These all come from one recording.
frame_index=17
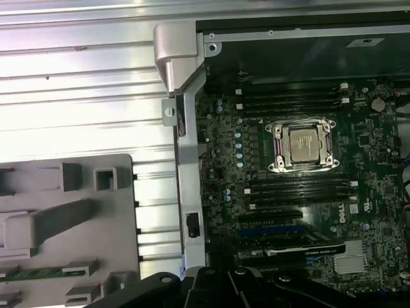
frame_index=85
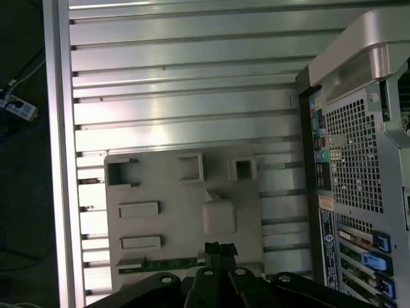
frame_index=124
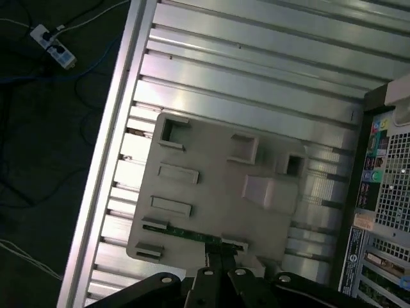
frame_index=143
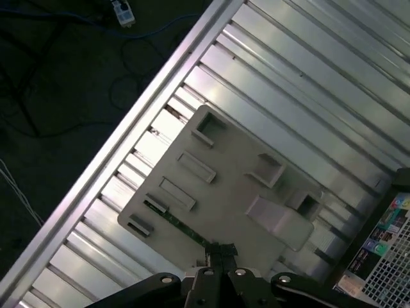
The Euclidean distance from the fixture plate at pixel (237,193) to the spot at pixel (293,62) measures 21.1 centimeters.
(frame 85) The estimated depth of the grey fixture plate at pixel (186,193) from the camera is 35.9 centimeters.
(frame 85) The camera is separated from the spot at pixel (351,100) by 26.3 centimeters.
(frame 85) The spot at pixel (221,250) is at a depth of 15.1 centimeters.
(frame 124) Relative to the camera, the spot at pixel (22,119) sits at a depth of 117.6 centimeters.
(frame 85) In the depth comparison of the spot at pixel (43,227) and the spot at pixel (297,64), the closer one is the spot at pixel (297,64).
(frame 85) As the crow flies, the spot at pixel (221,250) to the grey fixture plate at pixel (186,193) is 21.2 centimeters.
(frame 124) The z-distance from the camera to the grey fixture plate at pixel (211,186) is 35.5 centimeters.
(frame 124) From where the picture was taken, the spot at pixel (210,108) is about 36.8 centimeters away.
